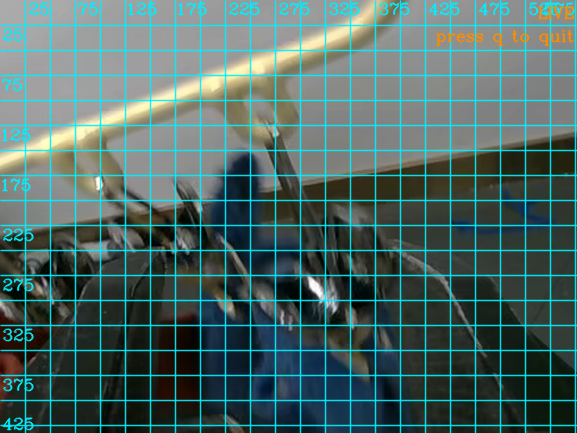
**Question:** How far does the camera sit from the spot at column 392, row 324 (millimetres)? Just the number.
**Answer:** 103

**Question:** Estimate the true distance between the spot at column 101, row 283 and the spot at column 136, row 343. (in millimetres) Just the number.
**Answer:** 14

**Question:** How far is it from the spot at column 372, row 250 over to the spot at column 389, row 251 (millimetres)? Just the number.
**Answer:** 8

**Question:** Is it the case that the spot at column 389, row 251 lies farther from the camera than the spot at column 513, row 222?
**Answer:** no

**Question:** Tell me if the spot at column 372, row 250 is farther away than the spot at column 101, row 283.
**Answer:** yes

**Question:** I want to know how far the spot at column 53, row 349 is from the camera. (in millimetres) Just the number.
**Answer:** 72

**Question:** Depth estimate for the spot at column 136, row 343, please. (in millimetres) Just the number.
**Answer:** 74

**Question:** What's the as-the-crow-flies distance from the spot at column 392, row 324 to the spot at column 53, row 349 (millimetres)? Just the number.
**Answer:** 58

